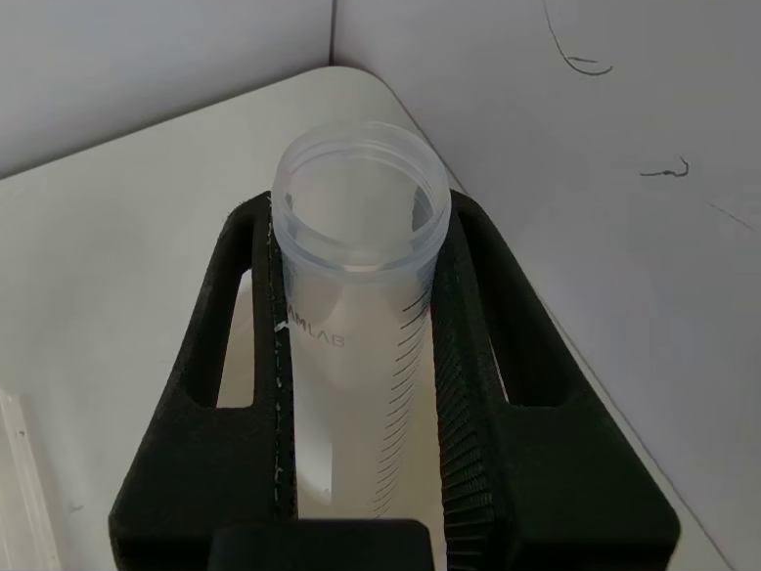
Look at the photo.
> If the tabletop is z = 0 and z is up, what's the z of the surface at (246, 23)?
1.1in
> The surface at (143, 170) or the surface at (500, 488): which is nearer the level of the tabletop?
the surface at (143, 170)
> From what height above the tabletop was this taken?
9.1in
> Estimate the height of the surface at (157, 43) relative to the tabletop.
1.3in
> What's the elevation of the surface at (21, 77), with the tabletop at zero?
1.6in
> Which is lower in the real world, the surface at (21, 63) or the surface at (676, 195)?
the surface at (21, 63)
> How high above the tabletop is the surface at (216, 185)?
0.0in
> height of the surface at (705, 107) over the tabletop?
4.7in
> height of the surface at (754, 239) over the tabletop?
4.1in
